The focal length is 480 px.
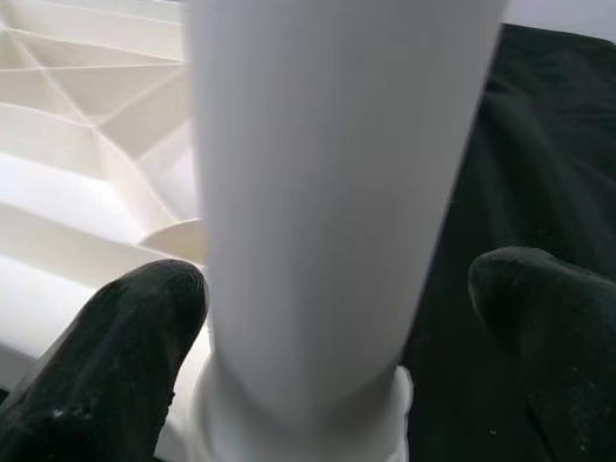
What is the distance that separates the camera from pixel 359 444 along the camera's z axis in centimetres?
8.3

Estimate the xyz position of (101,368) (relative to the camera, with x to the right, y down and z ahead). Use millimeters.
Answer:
(-27, 18, 62)

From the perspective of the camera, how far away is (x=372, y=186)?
55mm

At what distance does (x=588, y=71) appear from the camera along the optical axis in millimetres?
462

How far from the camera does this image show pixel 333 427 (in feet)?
0.258

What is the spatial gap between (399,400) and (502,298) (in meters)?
0.027

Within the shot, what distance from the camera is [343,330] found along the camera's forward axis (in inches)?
2.58

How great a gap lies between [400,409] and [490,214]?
0.753 feet

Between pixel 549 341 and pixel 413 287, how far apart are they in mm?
24

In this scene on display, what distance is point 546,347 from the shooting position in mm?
74

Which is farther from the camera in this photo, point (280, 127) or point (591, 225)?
point (591, 225)

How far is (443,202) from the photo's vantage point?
0.204 ft

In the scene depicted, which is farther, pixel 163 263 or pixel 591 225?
pixel 591 225

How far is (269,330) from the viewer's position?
0.226ft

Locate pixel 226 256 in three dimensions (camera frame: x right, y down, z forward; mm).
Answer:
(-11, 4, 66)

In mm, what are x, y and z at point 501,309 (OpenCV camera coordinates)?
(36, 15, 89)

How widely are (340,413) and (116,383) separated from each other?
0.114 ft

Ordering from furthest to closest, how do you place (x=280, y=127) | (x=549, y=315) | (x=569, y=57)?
(x=569, y=57)
(x=549, y=315)
(x=280, y=127)

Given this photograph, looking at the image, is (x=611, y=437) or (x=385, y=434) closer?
(x=611, y=437)

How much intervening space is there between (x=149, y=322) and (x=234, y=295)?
0.016 m

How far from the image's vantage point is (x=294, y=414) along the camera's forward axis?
7.6 cm

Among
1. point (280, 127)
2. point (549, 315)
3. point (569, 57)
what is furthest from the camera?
point (569, 57)

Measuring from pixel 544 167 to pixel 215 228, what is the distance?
32.7 centimetres
